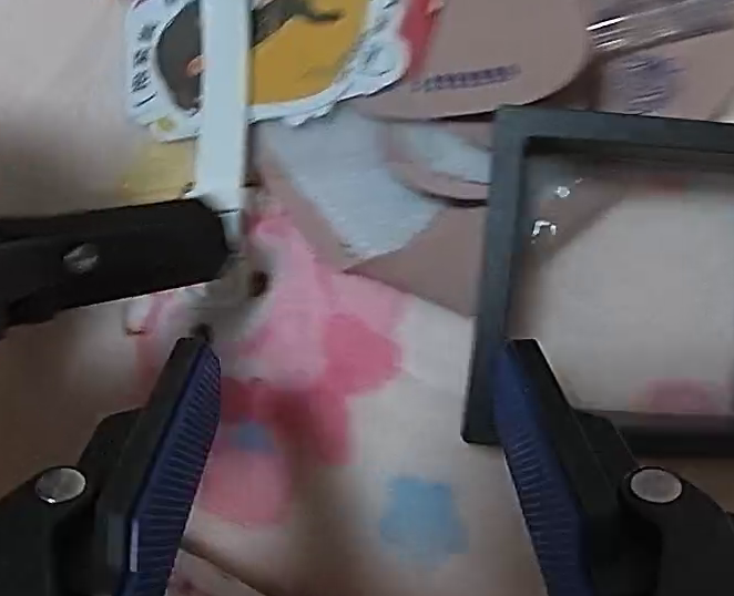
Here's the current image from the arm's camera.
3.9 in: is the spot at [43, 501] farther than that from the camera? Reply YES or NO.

NO

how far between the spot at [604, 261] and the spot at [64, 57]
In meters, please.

approx. 0.169 m

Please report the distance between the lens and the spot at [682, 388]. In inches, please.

approx. 5.4 in

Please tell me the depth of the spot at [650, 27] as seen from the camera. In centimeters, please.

approx. 14.3 cm

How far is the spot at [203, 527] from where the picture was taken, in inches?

approx. 6.4 in

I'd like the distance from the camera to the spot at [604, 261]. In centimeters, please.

approx. 14.3 cm

